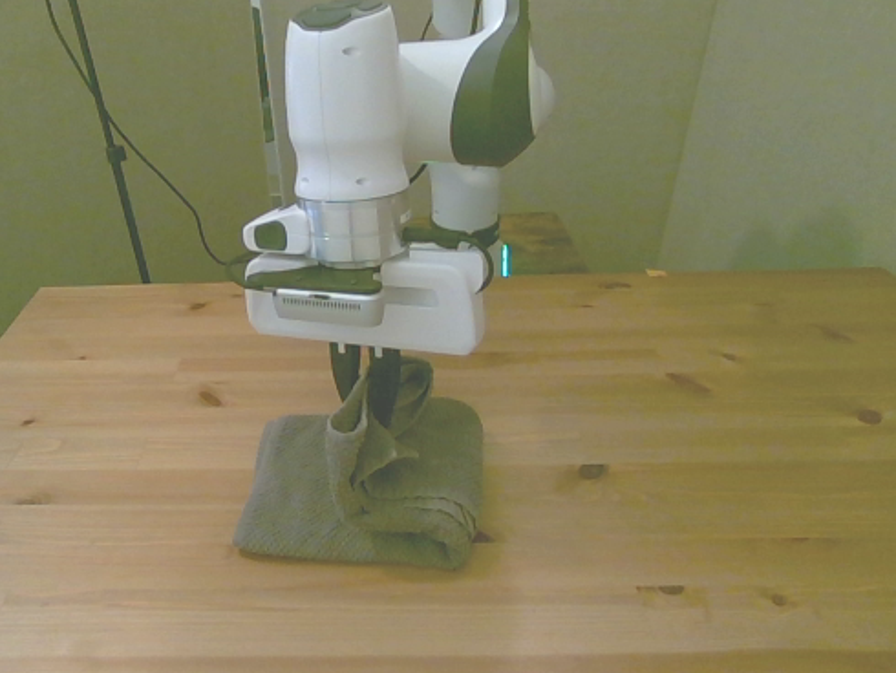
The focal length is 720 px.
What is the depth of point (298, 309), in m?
0.599
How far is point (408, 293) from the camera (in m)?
0.556
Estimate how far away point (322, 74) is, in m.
0.485
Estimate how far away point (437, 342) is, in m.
0.560
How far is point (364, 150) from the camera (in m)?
0.506
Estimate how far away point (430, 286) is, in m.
0.543
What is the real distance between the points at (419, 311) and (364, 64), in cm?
18.3
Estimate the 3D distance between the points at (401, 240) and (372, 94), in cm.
11.1
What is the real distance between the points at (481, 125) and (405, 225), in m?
0.093
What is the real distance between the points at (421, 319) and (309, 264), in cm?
9.9
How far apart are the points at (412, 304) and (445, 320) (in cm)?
2.8
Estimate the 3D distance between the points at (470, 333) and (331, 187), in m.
0.152
